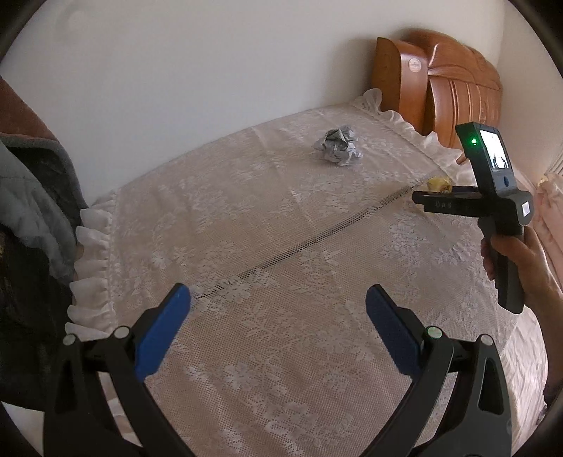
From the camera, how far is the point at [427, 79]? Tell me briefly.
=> The range from the camera to the point at [427, 79] is 14 inches.
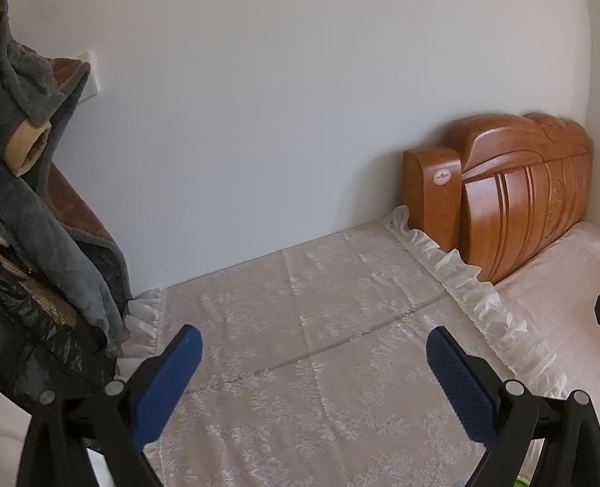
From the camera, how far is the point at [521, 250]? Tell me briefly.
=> The range from the camera to the point at [521, 250] is 31 inches.
